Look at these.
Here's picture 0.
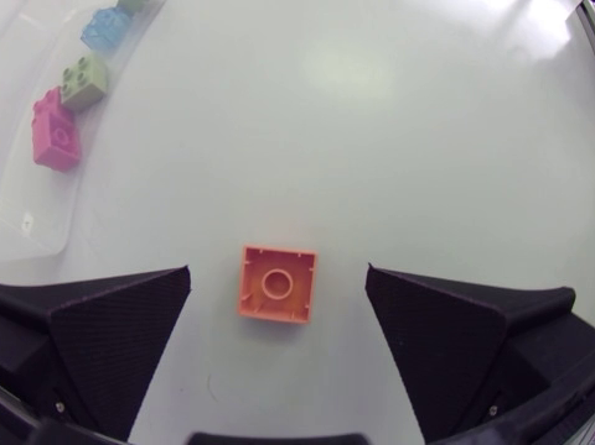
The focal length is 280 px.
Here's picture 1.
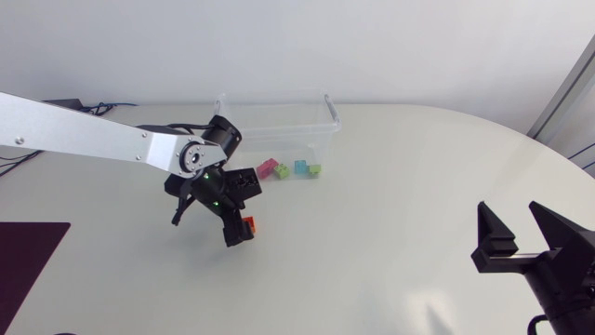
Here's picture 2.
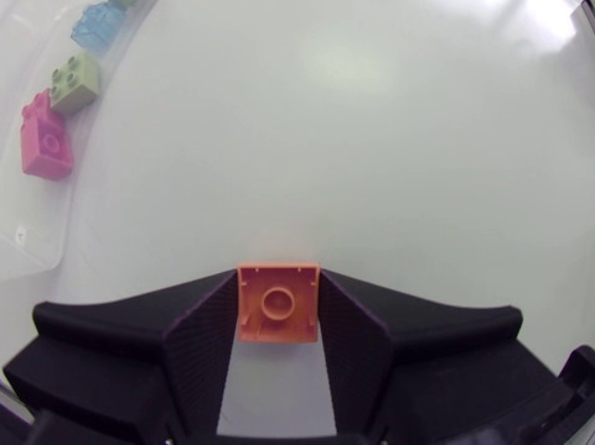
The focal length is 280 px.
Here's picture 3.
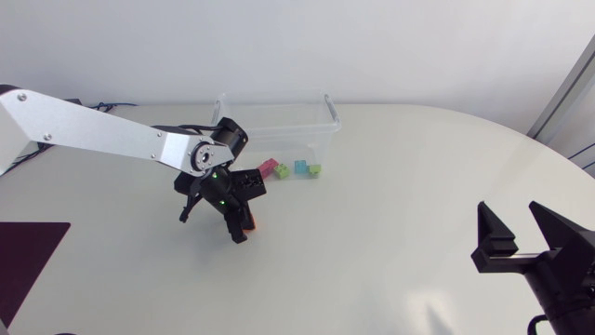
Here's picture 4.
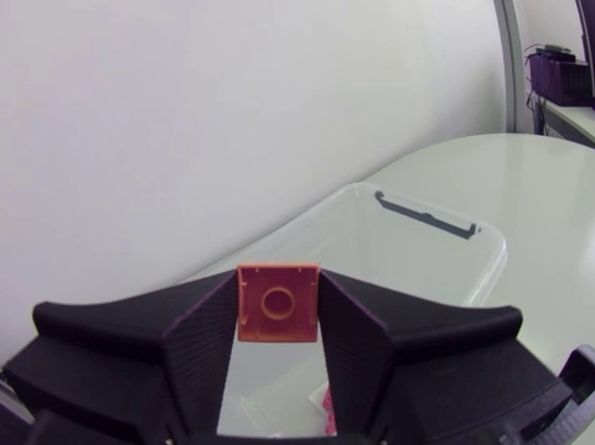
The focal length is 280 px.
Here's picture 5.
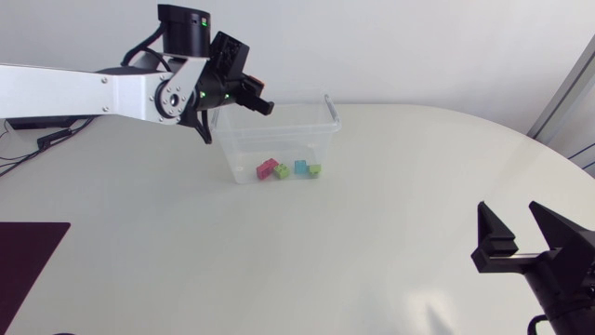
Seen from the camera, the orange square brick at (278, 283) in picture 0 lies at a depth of 12cm.
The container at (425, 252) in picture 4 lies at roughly 27cm from the camera.
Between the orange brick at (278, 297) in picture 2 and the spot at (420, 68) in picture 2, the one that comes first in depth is the orange brick at (278, 297) in picture 2.
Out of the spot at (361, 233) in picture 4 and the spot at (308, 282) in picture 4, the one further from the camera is the spot at (361, 233) in picture 4.
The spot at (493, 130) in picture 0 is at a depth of 14cm.
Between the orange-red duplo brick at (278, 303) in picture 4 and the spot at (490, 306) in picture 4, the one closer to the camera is the orange-red duplo brick at (278, 303) in picture 4.
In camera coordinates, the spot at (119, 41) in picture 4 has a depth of 32cm.
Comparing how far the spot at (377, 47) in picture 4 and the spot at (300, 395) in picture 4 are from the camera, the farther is the spot at (377, 47) in picture 4.
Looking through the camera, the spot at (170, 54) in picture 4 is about 37cm away.
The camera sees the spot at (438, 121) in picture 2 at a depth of 13cm.
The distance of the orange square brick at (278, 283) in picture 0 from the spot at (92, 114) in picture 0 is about 17cm.
